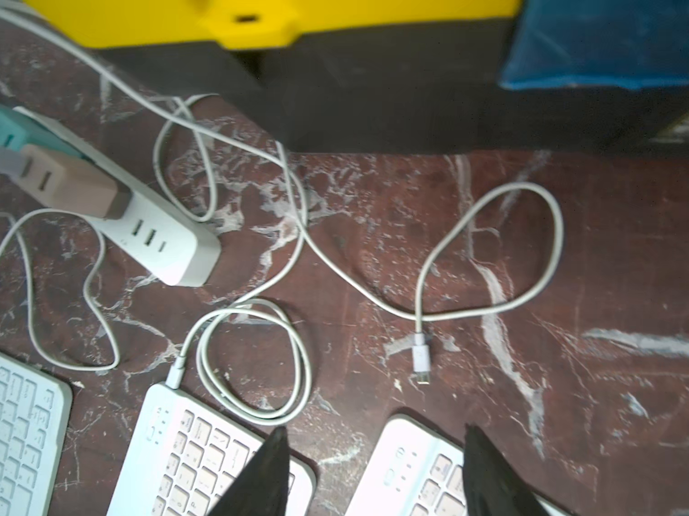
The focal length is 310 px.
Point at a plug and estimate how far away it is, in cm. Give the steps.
Location: (62, 180)
Endpoints: (63, 209), (80, 158)
Size in the image = √((80 - 63)² + (209 - 158)²) = 54 px
Real size ≈ 3.3 cm
Depth = focal length × real size / size in the image = 310 × 3.3 / 54 = 18.9 cm
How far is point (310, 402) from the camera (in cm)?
21.8
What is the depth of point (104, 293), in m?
0.263
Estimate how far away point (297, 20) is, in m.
0.082
